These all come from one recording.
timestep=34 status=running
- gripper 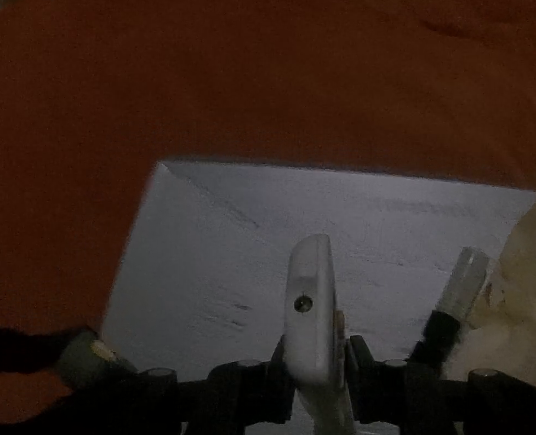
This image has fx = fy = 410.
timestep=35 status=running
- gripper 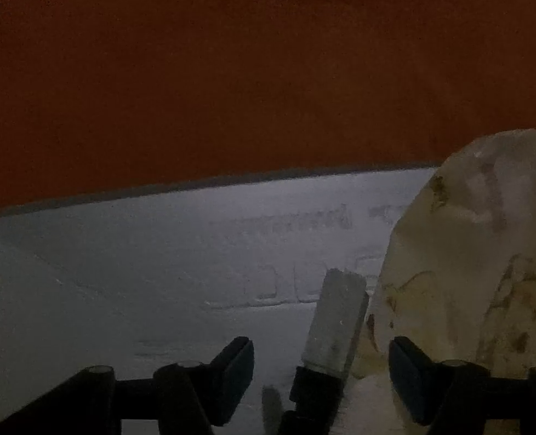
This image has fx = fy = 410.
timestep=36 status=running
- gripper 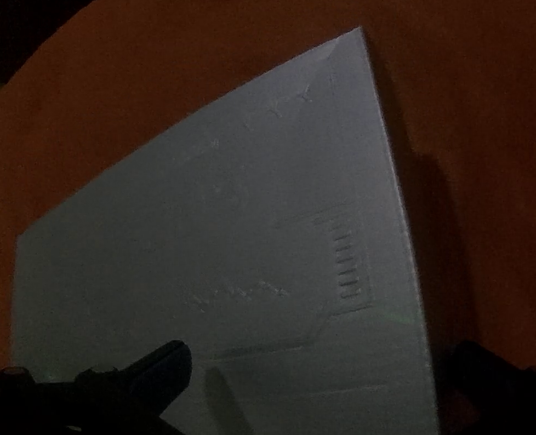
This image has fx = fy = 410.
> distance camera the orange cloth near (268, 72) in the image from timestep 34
429 millimetres.
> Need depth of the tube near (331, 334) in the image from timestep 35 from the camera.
179 millimetres.
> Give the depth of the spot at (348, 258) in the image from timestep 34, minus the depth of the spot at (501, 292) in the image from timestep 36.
119 millimetres.
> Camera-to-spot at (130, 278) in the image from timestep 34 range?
345 millimetres.
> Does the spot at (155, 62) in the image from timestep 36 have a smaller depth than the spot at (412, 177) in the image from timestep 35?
Nope.
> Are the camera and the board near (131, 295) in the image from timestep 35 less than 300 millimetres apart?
Yep.
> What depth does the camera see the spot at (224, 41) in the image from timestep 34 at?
480 millimetres.
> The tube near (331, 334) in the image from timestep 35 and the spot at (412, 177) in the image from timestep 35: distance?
91 millimetres.
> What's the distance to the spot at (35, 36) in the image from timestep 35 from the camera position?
368 millimetres.
